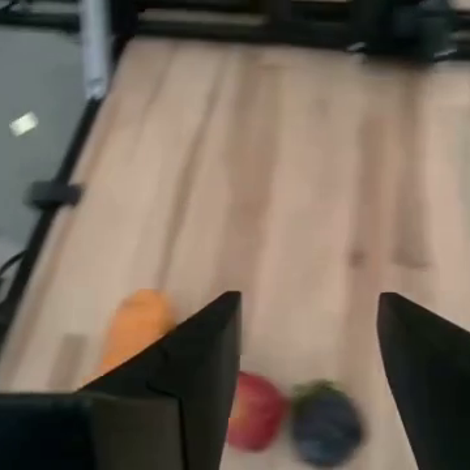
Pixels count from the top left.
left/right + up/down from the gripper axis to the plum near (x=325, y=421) Move the gripper 3.0 centimetres right and 18.9 centimetres down.
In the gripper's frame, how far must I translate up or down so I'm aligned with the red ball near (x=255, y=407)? Shift 18.4 centimetres down.
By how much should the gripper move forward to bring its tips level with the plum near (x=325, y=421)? Around 15.4 centimetres forward.
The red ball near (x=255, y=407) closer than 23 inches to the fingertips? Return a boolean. true
